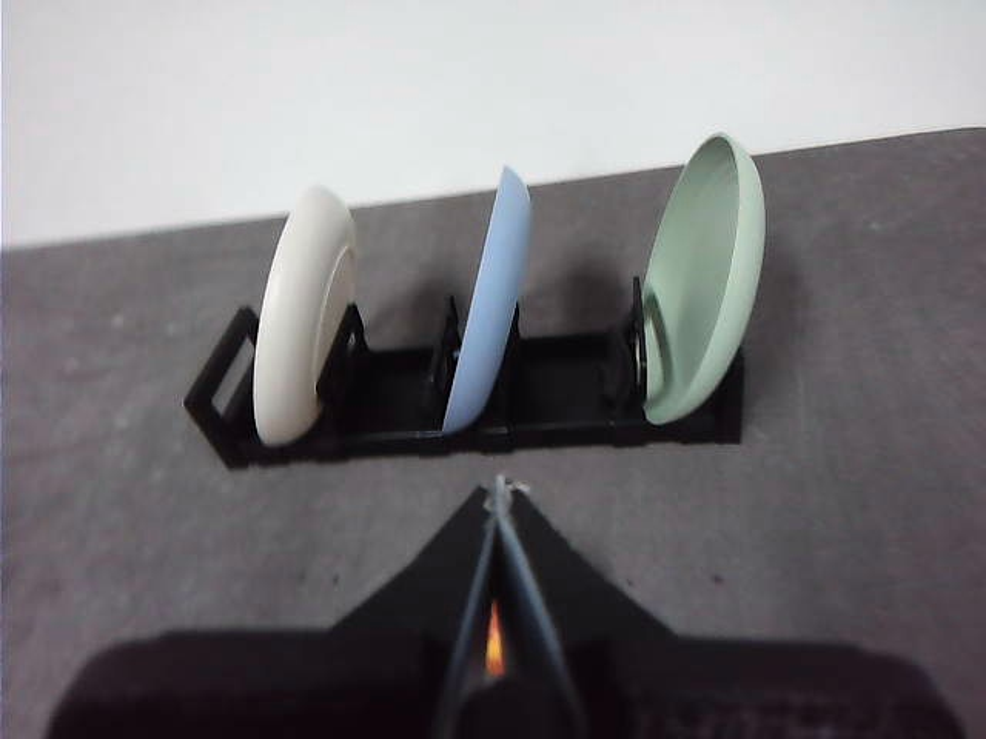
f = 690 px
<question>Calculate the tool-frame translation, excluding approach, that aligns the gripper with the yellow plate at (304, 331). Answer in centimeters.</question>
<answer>left by 13.1 / down by 7.1</answer>
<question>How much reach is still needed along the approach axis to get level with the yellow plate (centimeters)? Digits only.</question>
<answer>32.0</answer>
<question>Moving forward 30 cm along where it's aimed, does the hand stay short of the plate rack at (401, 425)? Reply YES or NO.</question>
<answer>YES</answer>
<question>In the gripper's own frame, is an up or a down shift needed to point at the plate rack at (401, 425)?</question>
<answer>down</answer>
